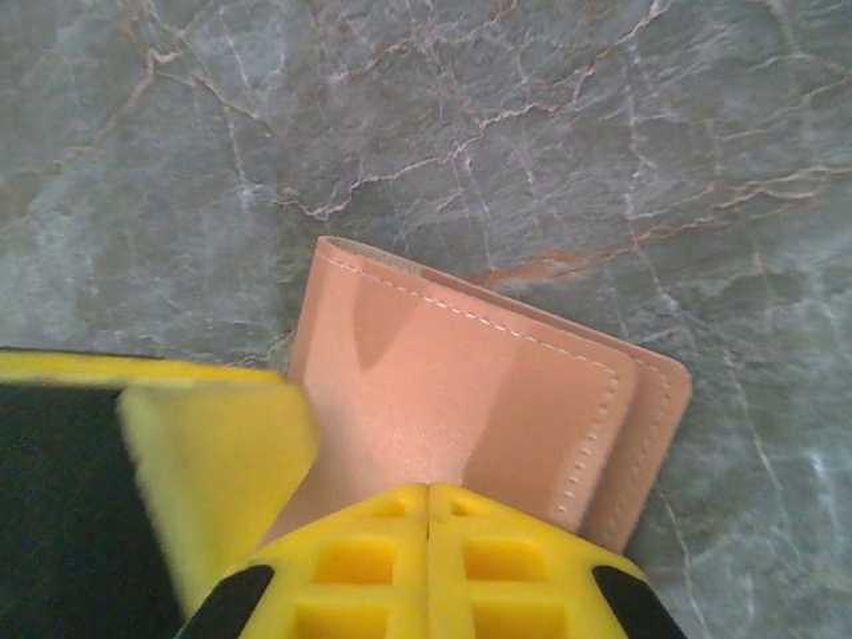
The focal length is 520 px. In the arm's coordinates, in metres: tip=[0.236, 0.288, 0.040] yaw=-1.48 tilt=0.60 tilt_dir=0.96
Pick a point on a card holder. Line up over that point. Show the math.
Card holder: at (435, 378)
Spot straight below the gripper: (486, 465)
Error right in the image ≈ -0.004 m
Error up in the image ≈ 0.022 m
Image right, in the arm's axes = (cos(yaw), sin(yaw)) = (cos(-1.48), sin(-1.48)) = (0.091, -0.996)
Image up, in the arm's axes = (-sin(yaw), cos(yaw)) = (0.996, 0.091)
Move = error right · image right + error up · image up = -0.004 · (0.091, -0.996) + 0.022 · (0.996, 0.091) = (0.022, 0.006) m
New position = tip + move = (0.236, 0.288) + (0.022, 0.006) = (0.258, 0.294) m
Distance to move = √(0.022² + 0.006²) = 0.023 m
Lined up to begin with (within 0.02 m)? 0.023 ≥ 0.02, so no
